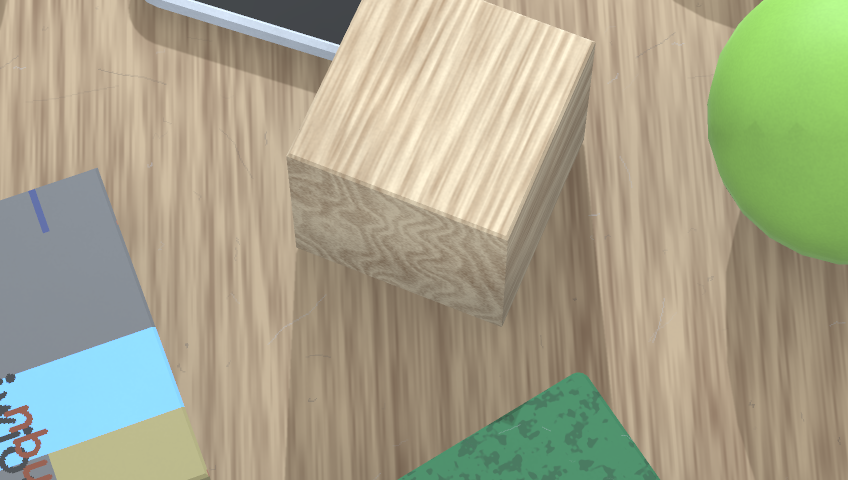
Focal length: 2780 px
Tell me how far into the scene the spot at (175, 442) sits, measured from the camera. In centimetres, please. Round it. Tell me briefly.
The spot at (175, 442) sits 67 centimetres from the camera.
Give the depth of the cube at (440, 148) relative to the camera. In centimetres, please. Round it. Tell me briefly.
The cube at (440, 148) has a depth from the camera of 67 centimetres.
Depth estimate for the spot at (698, 138), please. In centimetres, please. Round it. Tell me briefly.
From the lens, the spot at (698, 138) is about 73 centimetres away.
Does the spot at (381, 141) sit beyond the 130 centimetres mark from the camera?
No
Estimate depth: the spot at (332, 356). In centimetres, please. Round it. Tell me briefly.
The range from the camera to the spot at (332, 356) is 71 centimetres.
Estimate how far from the lens the spot at (669, 370) is. In centimetres, please. Round it. Tell me briefly.
The spot at (669, 370) appears at a camera distance of 70 centimetres.
How far away from the viewer does the spot at (407, 285) sit (centimetres)? Round it. Tell me briefly.
Seen from the camera, the spot at (407, 285) lies at a depth of 71 centimetres.
